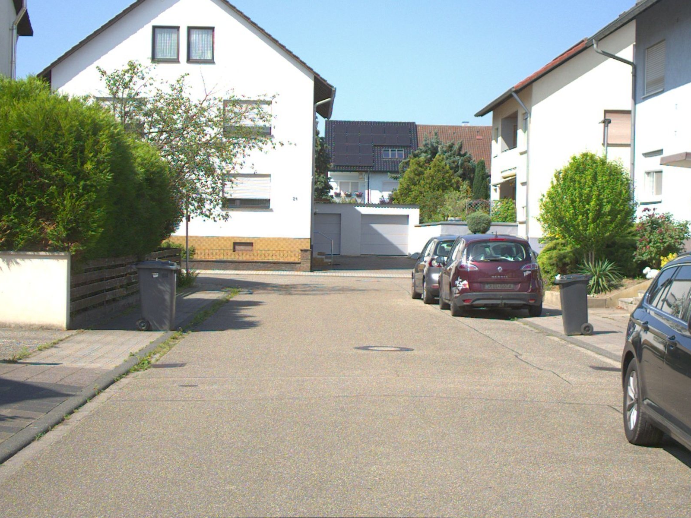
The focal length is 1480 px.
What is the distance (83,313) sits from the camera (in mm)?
22221

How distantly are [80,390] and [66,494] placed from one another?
213 inches

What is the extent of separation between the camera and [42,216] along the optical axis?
21831mm

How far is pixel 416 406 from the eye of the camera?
13134 mm

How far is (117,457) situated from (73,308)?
39.8 feet

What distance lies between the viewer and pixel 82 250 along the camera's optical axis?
2199 cm

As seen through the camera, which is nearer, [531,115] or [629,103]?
[629,103]

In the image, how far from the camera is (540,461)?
10163 mm

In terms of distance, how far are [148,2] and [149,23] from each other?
844 mm

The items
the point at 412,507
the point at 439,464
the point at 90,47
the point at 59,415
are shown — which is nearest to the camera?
the point at 412,507

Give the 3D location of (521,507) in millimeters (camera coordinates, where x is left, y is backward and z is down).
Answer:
(-990, -8322, 1389)

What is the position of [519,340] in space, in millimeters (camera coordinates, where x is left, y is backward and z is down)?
(-2623, -22372, 1227)

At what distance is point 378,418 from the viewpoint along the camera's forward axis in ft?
40.2

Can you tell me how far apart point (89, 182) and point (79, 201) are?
1.06ft

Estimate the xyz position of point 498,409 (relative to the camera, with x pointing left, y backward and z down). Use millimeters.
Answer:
(-1362, -13234, 1332)

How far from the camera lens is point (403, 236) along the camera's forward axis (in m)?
76.4

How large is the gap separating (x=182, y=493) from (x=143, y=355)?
9.33 metres

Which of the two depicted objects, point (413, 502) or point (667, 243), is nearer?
point (413, 502)

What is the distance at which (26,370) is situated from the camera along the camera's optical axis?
50.6 feet

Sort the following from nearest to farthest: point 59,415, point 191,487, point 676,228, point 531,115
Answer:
point 191,487 → point 59,415 → point 676,228 → point 531,115

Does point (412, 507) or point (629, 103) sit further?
point (629, 103)

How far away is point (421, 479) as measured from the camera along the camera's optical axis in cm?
918

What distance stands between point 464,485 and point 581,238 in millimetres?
25068
